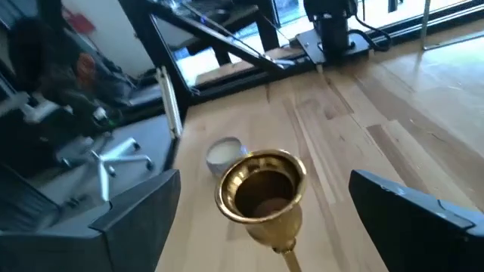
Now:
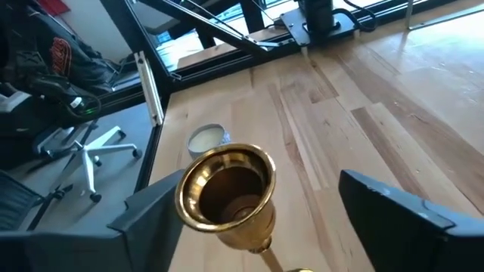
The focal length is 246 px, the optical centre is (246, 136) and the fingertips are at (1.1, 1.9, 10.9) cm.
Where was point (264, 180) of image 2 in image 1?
[294, 184]
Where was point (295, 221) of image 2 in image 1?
[310, 232]
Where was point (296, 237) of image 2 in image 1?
[311, 248]
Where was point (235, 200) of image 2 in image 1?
[264, 202]
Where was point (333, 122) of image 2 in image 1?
[348, 138]
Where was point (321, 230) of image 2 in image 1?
[336, 241]
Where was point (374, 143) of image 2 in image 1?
[390, 159]
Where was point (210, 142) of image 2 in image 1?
[228, 154]
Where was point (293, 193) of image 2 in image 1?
[308, 205]
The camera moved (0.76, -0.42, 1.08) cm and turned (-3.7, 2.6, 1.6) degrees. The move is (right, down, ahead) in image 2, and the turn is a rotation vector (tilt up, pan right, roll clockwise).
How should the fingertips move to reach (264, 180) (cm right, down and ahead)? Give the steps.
In image 1: (294, 184)
Lens distortion: small
Corrected for the turn = (294, 184) rotated by (3.7, -2.6, -1.6) degrees = (283, 166)
Disparity in x = 283 - 264 = 19 px
Pixels from centre = 283 - 246 = 37 px
Depth = (focal length · move right - pixels from centre · move ahead) / disparity = (246 · 0.76 - 37 · 1.08) / 19 = (186.96 - 39.96) / 19 = 147 / 19 = 7.7 cm
Right of the camera = (x - centre x) · depth / focal length = (264 - 246) · 7.7 / 246 = 0.6 cm
Down from the camera = (y - centre y) · depth / focal length = (180 - 136) · 7.7 / 246 = 1.4 cm
Offset = (right, down, depth) - fingertips = (0.6, 1.4, 7.7) - (1.1, 1.9, 10.9) = (-0.5, -0.5, -3.2) cm
Between the fingers? maybe
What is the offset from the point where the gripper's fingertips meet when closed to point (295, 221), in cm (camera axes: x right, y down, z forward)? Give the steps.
In image 1: (310, 232)
Lens distortion: small
Corrected for the turn = (310, 232) rotated by (3.7, -2.6, -1.6) degrees = (299, 212)
Disparity in y = 212 - 221 = -9 px, too small to triangulate
Depth by eye ≈ 26.3 cm
Right of the camera = (x - centre x) · depth / focal length = (295 - 246) · 26.3 / 246 = 5.2 cm
Down from the camera = (y - centre y) · depth / focal length = (221 - 136) · 26.3 / 246 = 9.1 cm
Offset = (right, down, depth) - fingertips = (5.2, 9.1, 26.3) - (1.1, 1.9, 10.9) = (4.1, 7.2, 15.4) cm
Between the fingers? no
